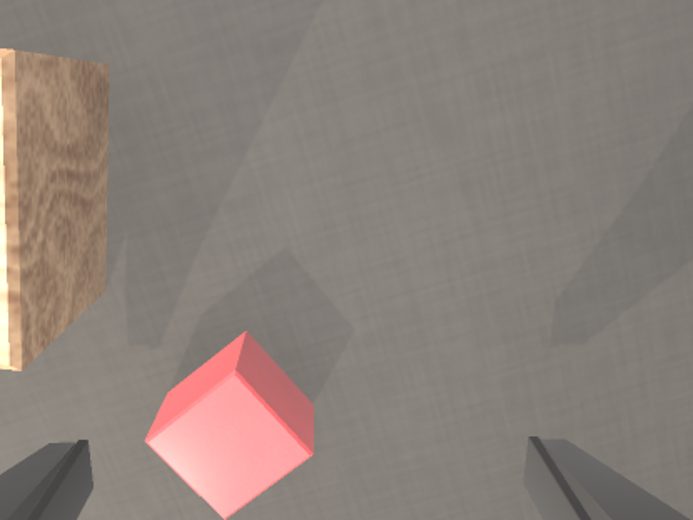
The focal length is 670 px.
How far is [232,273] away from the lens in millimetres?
142

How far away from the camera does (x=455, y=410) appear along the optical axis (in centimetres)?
15.2

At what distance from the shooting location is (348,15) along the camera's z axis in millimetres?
131

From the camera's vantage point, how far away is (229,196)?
0.453 ft

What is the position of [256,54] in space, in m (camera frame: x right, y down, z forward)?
(-0.017, -0.039, 0.132)

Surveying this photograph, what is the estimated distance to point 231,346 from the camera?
0.141 metres

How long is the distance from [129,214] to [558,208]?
0.089 metres

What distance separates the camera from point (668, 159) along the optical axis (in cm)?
14.1

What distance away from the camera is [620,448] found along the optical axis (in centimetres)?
15.6

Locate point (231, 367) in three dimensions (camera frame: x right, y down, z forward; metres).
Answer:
(-0.022, 0.021, 0.127)

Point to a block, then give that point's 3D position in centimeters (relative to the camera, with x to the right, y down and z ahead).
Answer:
(234,427), at (-2.1, 3.2, 12.5)

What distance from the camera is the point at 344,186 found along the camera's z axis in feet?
0.456
